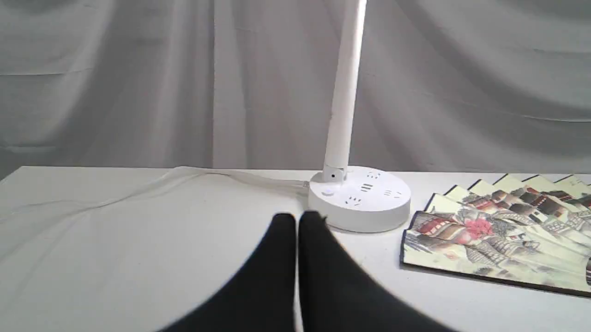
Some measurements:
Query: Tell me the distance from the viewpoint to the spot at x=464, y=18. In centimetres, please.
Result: Depth: 147.2cm.
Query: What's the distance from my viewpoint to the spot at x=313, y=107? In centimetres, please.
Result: Around 144.5cm.
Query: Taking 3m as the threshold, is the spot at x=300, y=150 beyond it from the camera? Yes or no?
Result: No
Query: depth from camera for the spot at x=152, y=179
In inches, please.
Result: The depth is 26.7in.
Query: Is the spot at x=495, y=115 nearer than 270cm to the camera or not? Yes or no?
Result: Yes
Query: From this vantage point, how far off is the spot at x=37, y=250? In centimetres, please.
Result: Maybe 49.4cm.
